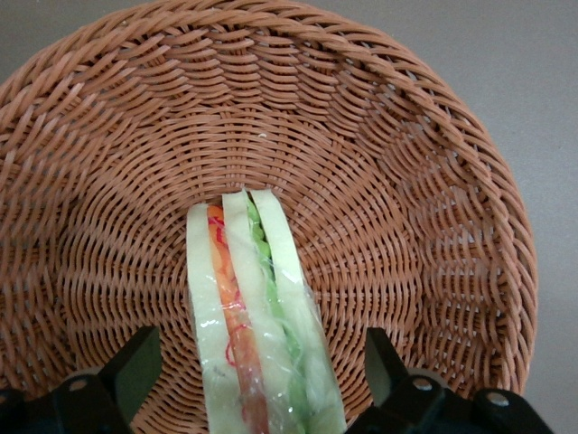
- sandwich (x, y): [256, 308]
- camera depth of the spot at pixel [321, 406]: 14.7 cm
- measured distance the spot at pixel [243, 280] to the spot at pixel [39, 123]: 12.6 cm
